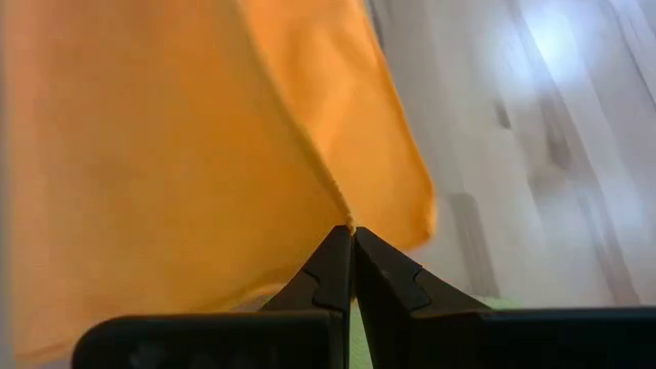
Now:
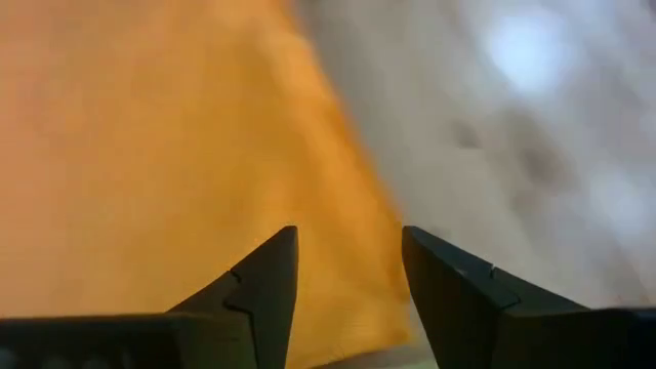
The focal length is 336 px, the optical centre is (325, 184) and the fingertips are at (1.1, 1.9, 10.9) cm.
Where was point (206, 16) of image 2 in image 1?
out of view
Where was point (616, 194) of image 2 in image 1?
[618, 188]
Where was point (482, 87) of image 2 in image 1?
[518, 70]
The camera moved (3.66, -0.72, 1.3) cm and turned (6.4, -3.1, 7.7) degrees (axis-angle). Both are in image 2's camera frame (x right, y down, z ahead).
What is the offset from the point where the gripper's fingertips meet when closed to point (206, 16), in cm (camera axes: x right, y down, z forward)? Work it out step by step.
Same point in image 1: out of view, so can't triangulate
Depth ~ 23.5 cm
Right of the camera = (x - centre x) * depth / focal length = (206 - 325) * 23.5 / 336 = -8.3 cm
Down from the camera = (y - centre y) * depth / focal length = (16 - 184) * 23.5 / 336 = -11.8 cm
Offset = (right, down, depth) - fingertips = (-8.3, -11.8, 23.5) - (1.1, 1.9, 10.9) = (-9.4, -13.7, 12.6) cm
Is that point where the fingertips would close? no
